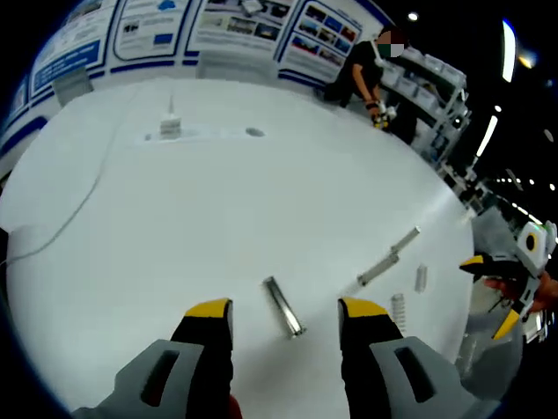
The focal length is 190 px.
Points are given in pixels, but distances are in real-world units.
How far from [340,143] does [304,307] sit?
47.4cm

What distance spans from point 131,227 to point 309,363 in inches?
8.43

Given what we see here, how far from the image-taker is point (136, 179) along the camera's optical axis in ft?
0.620

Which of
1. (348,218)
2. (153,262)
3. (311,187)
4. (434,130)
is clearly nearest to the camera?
(153,262)

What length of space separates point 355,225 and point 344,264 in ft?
0.257

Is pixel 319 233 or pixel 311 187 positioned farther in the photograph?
pixel 311 187

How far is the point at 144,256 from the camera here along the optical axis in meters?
0.137

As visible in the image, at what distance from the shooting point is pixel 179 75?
128.2 centimetres

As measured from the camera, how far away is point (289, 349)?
12.6cm

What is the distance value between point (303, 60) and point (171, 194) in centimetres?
234.7

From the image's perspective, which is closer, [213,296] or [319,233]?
[213,296]

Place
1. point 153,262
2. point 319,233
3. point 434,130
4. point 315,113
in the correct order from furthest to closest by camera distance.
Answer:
point 434,130, point 315,113, point 319,233, point 153,262

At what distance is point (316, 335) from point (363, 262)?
12.0cm

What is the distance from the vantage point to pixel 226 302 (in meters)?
0.096

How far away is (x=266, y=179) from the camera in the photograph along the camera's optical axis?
268 mm

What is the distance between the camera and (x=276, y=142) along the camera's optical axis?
14.28 inches

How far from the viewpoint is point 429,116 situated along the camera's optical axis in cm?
153.5

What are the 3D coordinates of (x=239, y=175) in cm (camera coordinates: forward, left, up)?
(25.5, 5.5, 4.8)

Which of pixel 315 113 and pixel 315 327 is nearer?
pixel 315 327

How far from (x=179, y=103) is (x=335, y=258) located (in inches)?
19.58

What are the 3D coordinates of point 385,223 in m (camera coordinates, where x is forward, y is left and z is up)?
(0.301, -0.194, -0.024)

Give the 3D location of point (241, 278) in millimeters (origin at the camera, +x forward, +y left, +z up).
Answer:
(160, 34, -63)

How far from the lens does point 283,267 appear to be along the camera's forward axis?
182mm
